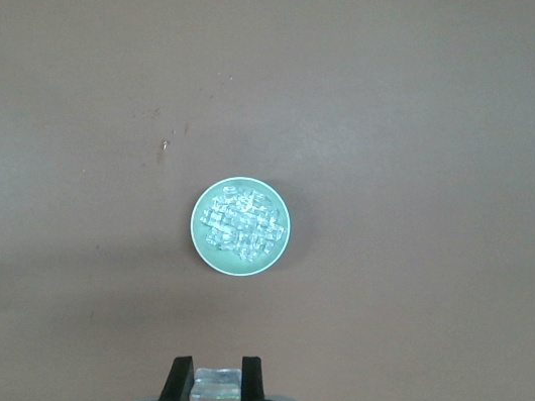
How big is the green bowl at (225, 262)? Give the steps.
Real span ≈ 13.7 cm
Edges: (191, 226), (290, 226)
Span in the image = 290 - 191 = 99 px
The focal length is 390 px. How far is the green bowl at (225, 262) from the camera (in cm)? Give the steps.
Distance = focal length × real span / span in the image = 390 × 13.7 / 99 = 54.0 cm
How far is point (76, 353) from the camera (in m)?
0.611
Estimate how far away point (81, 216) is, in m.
0.582
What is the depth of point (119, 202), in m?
0.579
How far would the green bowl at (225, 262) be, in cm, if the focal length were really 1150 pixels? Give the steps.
Distance = focal length × real span / span in the image = 1150 × 13.7 / 99 = 159.1 cm
